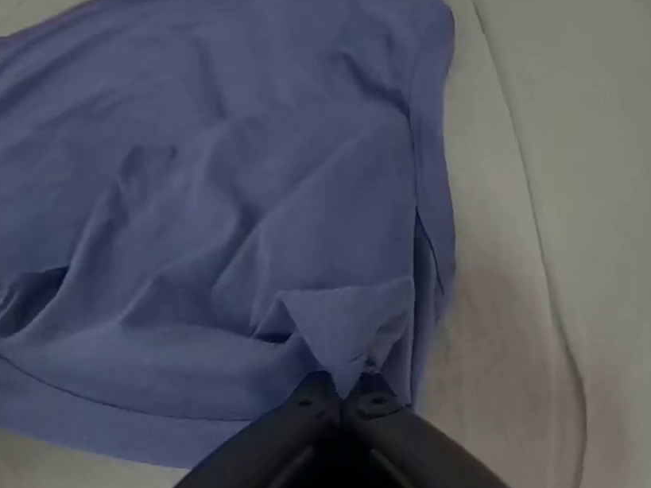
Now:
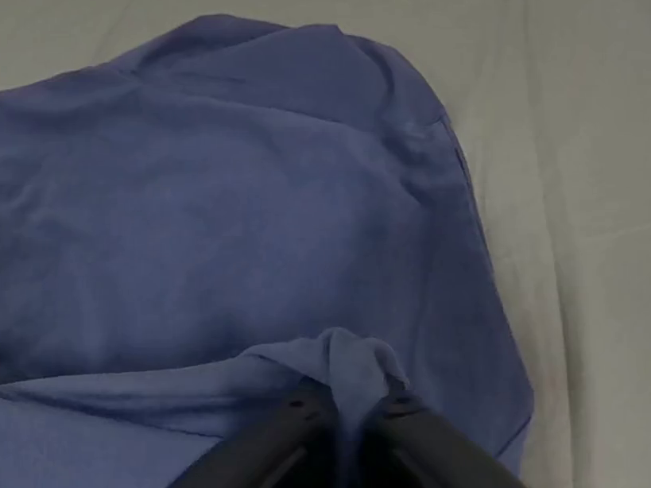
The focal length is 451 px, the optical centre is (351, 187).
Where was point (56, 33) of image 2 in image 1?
out of view
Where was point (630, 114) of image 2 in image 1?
out of view
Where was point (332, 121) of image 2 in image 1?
out of view
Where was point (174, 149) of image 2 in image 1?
out of view
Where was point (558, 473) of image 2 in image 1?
[480, 56]
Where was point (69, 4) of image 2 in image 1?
out of view
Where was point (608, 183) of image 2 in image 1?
out of view
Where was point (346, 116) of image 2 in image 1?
out of view
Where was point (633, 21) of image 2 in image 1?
out of view
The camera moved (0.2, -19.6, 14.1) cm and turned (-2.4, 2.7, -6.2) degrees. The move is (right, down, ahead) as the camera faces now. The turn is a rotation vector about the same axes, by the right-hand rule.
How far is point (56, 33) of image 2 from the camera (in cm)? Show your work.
In image 1: out of view, so can't triangulate
Estimated depth ≈ 34.5 cm
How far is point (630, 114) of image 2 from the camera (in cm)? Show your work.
In image 1: out of view, so can't triangulate
Estimated depth ≈ 24.5 cm
